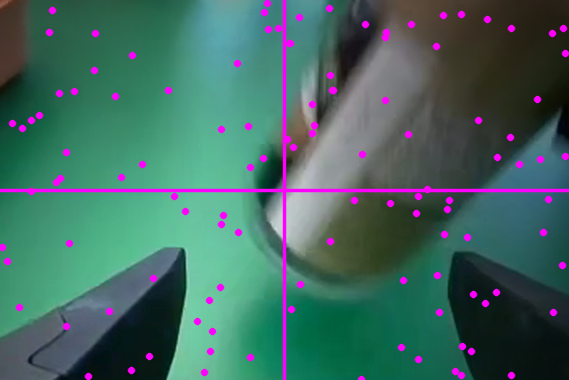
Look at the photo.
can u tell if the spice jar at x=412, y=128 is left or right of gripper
Right
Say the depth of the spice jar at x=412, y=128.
0.107 m
